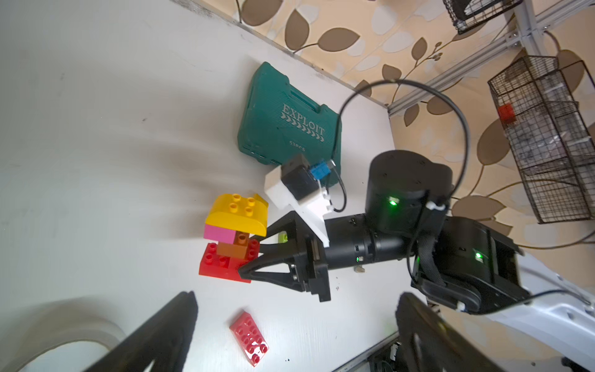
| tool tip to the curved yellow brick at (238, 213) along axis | 13 centimetres |
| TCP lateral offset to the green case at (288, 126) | 2 centimetres left |
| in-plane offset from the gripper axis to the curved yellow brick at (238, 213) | 7 centimetres left and 4 centimetres down |
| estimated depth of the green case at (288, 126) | 43 centimetres |
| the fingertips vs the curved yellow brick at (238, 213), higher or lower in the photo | lower |
